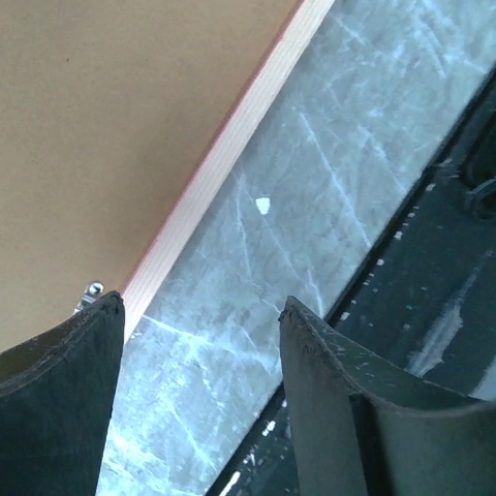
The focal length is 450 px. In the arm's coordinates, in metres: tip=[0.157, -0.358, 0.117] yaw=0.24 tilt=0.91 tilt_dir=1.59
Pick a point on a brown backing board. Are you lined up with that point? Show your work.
Brown backing board: at (4, 123)
Where the gripper would land if lowered vertically: (161, 280)
Offset right in the image ≈ -0.079 m
Offset up in the image ≈ 0.080 m
Image right, in the arm's axes = (cos(yaw), sin(yaw)) = (cos(0.24), sin(0.24)) = (0.971, 0.238)
Image up, in the arm's axes = (-sin(yaw), cos(yaw)) = (-0.238, 0.971)
Move = offset right * image right + offset up * image up = -0.079 * (0.971, 0.238) + 0.080 * (-0.238, 0.971) = (-0.096, 0.059) m
New position = tip + move = (0.157, -0.358) + (-0.096, 0.059) = (0.061, -0.299) m
Length of the move = sqrt((-0.096)^2 + 0.059^2) = 0.113 m
Lined up (within 0.02 m)? 0.113 >= 0.02, so no
